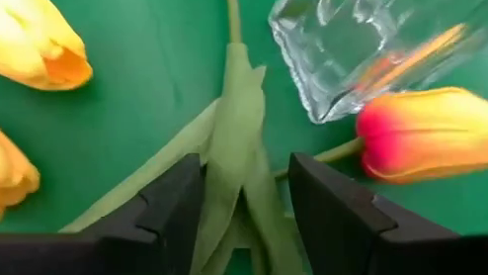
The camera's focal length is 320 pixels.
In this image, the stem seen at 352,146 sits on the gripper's right.
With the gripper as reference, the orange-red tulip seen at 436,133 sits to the right.
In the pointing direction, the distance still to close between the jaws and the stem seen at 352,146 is 8 millimeters.
